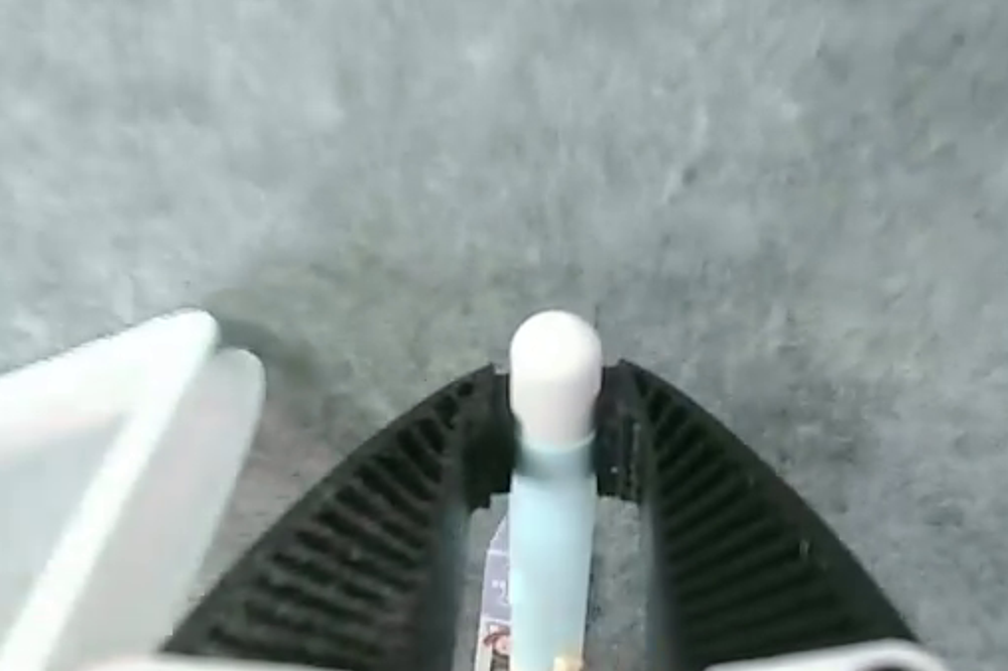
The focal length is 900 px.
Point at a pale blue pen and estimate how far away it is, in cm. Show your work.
Location: (546, 544)
Endpoints: (508, 536), (591, 537)
Size in the image = √((591 − 508)² + (537 − 536)²) = 83 px
True size ≈ 1.3 cm
Distance = focal length × true size ÷ size in the image = 900 × 1.3 ÷ 83 = 14.1 cm
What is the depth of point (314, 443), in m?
0.206
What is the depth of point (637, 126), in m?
0.178
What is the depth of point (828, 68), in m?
0.171
